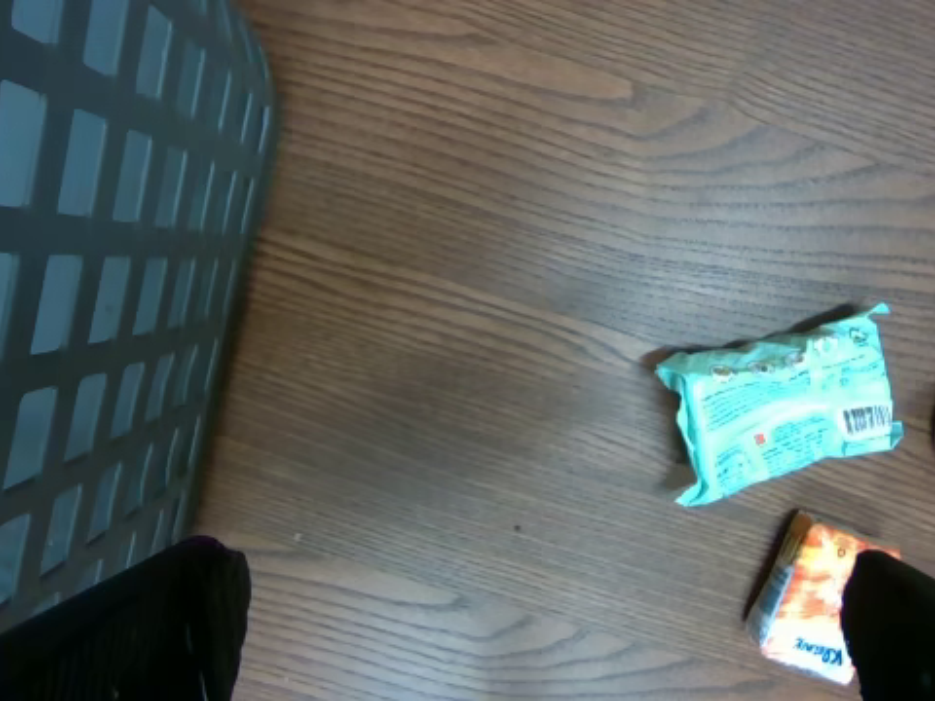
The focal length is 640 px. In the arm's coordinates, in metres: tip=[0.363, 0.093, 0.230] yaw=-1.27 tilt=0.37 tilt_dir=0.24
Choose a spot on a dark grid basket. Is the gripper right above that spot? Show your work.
Dark grid basket: at (53, 293)
Spot straight below the gripper: (530, 378)
Offset right in the image ≈ -0.123 m
Offset up in the image ≈ 0.042 m
Image right, in the arm's axes = (cos(yaw), sin(yaw)) = (cos(-1.27), sin(-1.27)) = (0.296, -0.955)
Image up, in the arm's axes = (-sin(yaw), cos(yaw)) = (0.955, 0.296)
Move = offset right × image right + offset up × image up = -0.123 × (0.296, -0.955) + 0.042 × (0.955, 0.296) = (0.004, 0.130) m
New position = tip + move = (0.363, 0.093) + (0.004, 0.130) = (0.367, 0.223) m
Distance to move = √(0.004² + 0.130²) = 0.130 m
Lined up (within 0.02 m)? 0.130 ≥ 0.02, so no
